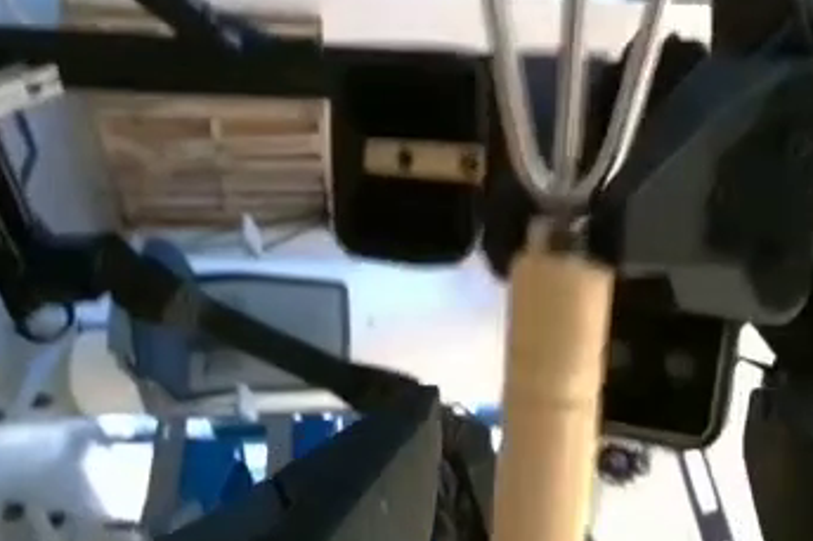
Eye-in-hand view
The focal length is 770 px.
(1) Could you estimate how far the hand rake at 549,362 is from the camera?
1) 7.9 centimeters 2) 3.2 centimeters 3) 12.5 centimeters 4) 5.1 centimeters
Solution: 3) 12.5 centimeters
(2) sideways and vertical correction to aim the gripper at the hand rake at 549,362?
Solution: left 0.5 centimeters and up 0.1 centimeters
